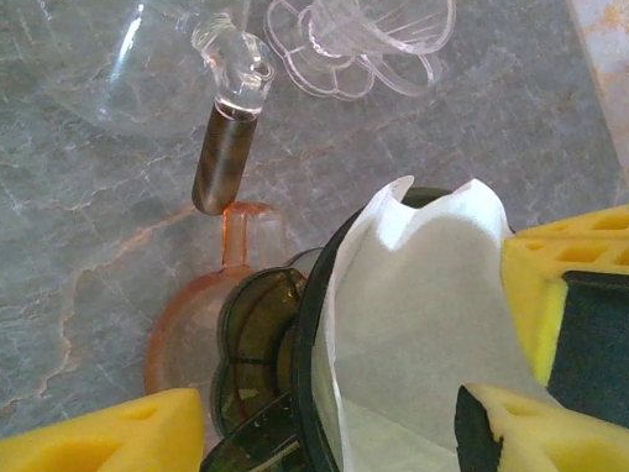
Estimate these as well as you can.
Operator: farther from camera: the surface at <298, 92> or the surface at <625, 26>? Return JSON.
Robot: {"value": "surface at <625, 26>"}
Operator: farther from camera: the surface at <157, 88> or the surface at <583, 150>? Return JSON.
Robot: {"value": "surface at <583, 150>"}
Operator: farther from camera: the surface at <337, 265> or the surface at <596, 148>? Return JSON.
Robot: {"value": "surface at <596, 148>"}
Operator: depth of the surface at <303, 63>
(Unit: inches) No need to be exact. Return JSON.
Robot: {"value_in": 14}
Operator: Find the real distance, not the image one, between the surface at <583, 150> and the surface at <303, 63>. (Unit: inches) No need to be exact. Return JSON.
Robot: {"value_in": 14}
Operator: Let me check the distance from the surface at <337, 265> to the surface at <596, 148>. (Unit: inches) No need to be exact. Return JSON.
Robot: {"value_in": 22}
